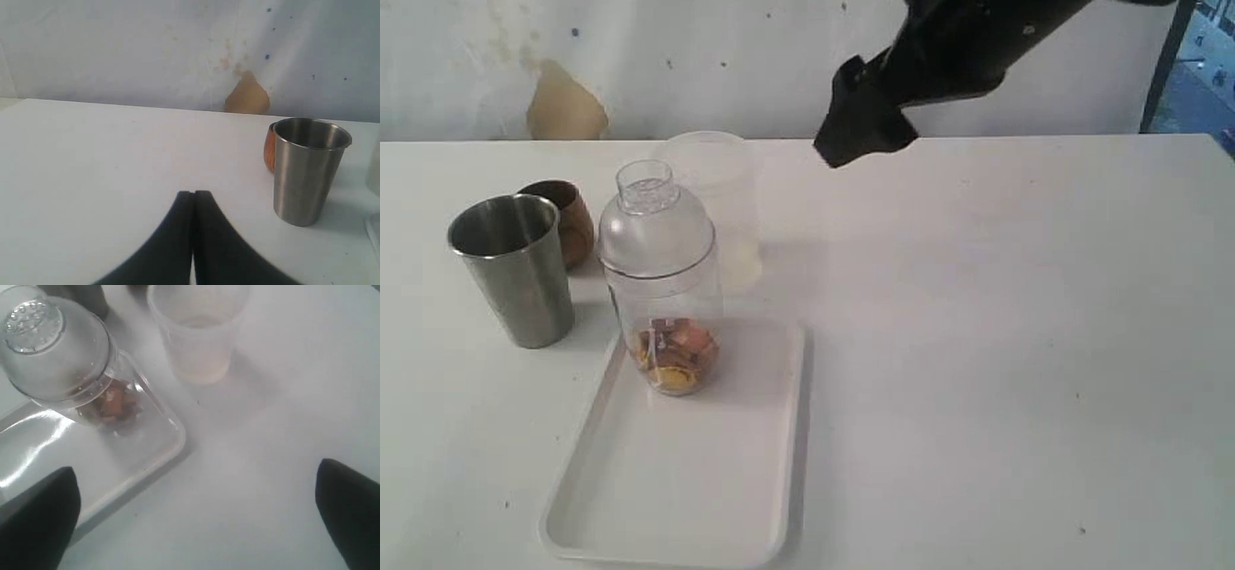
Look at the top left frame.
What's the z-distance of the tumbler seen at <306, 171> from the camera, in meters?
0.326 meters, roughly.

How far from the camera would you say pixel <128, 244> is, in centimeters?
Pixel <128, 244> sits about 33.7 centimeters away.

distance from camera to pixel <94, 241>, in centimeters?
That's 34.0 centimeters.

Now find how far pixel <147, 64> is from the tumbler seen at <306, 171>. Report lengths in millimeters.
I'd say 498 millimeters.

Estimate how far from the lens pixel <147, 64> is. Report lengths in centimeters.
I'd say 71.6 centimeters.

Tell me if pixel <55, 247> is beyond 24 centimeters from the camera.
yes

